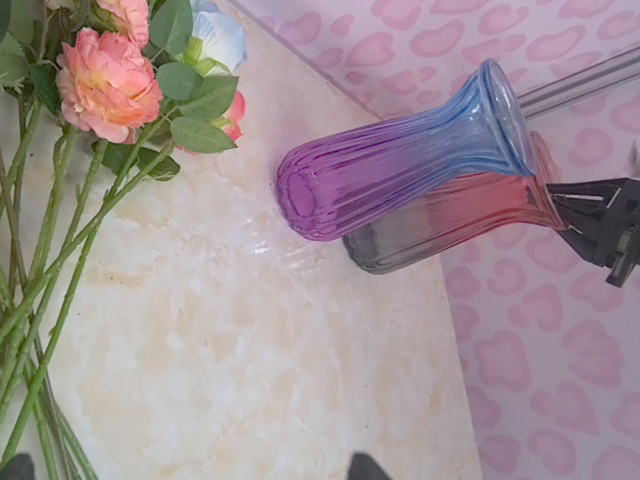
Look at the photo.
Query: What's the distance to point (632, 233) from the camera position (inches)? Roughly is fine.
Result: 20 inches
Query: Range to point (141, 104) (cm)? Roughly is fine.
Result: 29 centimeters
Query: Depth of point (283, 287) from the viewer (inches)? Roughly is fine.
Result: 20 inches
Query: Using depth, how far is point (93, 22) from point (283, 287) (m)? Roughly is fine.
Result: 0.30 meters
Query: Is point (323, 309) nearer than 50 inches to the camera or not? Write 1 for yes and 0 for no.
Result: 1
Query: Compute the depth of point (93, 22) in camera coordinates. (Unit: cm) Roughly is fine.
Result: 29 centimeters
